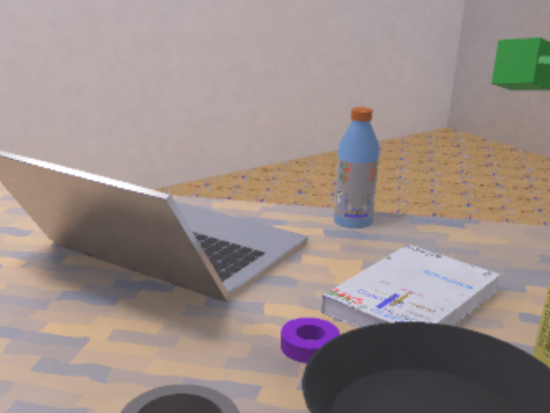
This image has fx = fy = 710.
The distance between the lens and the laptop seen at [142, 227] is eighty centimetres.
Depth comparison of the bottle seen at [356, 172] and the cube seen at [524, 64]: the farther is the bottle.
Point [227, 265] sits ninety-two centimetres from the camera.
Point [28, 199] sits ninety-one centimetres from the camera.
